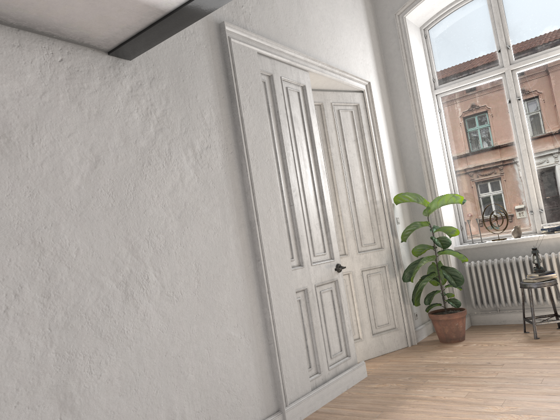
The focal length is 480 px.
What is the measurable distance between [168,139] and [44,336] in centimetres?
133

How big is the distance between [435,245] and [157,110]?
3430 millimetres

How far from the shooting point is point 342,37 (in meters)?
5.16

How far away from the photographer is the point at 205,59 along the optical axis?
3.36m

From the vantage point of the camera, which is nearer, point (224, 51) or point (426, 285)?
point (224, 51)

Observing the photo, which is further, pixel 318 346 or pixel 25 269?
pixel 318 346

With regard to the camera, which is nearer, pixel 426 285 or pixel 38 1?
pixel 38 1

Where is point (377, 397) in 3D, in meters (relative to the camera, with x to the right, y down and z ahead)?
(0.74, 1.40, 3.70)

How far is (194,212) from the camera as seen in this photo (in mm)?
3029

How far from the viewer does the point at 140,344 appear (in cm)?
256

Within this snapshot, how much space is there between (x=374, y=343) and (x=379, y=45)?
355 centimetres

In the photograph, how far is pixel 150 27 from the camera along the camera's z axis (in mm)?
2485

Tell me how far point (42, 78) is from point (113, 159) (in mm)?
519

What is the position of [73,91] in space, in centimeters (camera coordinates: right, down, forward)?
(-107, -64, 250)

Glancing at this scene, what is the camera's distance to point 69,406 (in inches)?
87.0

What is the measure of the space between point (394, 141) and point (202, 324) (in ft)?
12.2

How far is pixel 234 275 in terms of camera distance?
3220 millimetres

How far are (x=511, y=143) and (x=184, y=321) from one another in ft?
14.8

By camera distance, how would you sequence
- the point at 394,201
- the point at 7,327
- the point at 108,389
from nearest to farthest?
the point at 7,327
the point at 108,389
the point at 394,201

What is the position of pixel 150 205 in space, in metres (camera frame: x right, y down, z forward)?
(-0.74, -0.05, 2.77)

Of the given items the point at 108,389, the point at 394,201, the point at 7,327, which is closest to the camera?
the point at 7,327

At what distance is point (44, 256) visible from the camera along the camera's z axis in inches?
88.0

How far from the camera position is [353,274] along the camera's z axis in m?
4.94
